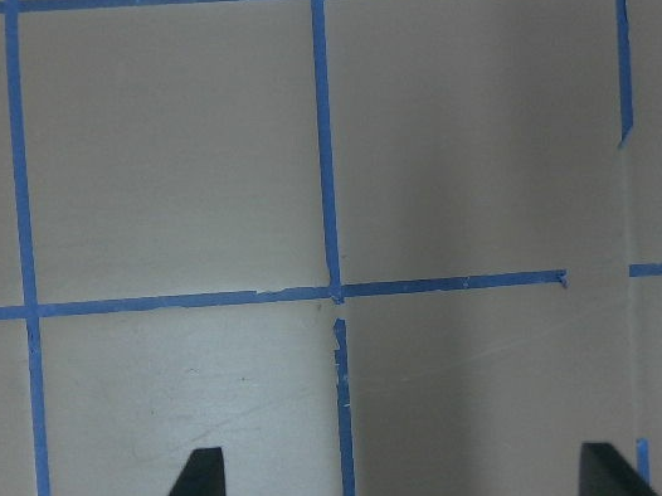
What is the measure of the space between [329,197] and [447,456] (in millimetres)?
228

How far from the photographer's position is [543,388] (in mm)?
463

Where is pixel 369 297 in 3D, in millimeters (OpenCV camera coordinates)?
(31, 40, 464)

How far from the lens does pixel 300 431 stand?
1.530 ft

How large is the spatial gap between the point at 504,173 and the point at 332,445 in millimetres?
256

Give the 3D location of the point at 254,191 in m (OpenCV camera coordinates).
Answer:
(-0.060, -0.044, 0.464)

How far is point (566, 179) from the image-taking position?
18.11 inches

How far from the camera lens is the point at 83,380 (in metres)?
0.47

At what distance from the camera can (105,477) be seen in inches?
18.45

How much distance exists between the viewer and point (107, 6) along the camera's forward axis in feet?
1.52

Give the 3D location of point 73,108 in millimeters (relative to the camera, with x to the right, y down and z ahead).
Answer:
(-201, -109, 464)

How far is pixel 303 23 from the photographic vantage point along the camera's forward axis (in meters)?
0.46

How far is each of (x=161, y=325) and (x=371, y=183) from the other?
0.658 feet

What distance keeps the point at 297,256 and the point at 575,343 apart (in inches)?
9.21

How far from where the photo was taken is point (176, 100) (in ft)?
1.52

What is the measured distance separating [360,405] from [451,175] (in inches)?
7.77

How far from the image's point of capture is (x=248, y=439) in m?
0.47

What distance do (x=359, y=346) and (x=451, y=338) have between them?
74 millimetres
